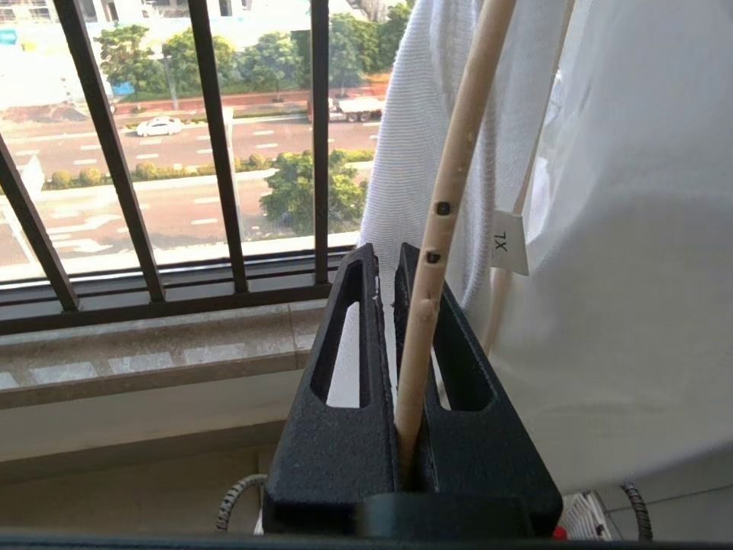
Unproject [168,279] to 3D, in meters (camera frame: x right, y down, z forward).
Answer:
(-0.313, 0.008, 0.774)

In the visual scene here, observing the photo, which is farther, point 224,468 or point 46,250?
point 224,468

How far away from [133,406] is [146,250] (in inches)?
9.45

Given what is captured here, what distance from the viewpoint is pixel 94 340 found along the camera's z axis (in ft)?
2.447

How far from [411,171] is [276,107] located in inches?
23.03

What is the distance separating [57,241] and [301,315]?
377 mm

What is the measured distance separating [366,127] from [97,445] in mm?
676

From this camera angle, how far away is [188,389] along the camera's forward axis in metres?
0.750

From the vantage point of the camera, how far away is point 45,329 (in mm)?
738

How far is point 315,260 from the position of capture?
78.3 cm

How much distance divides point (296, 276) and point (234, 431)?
30.4 centimetres

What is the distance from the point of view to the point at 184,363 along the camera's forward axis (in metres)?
0.721

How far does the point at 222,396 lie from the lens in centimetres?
76.6

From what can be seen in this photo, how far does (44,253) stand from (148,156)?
20.4cm

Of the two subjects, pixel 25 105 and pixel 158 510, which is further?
pixel 158 510

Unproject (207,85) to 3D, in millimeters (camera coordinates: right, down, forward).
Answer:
(-198, -236, 615)

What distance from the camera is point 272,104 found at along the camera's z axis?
0.663 metres

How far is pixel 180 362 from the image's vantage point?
0.723 metres

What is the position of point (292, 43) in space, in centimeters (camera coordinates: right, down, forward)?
(-9.1, -28.5, 61.5)

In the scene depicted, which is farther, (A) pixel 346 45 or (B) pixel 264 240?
(B) pixel 264 240

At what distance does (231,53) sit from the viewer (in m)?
0.610
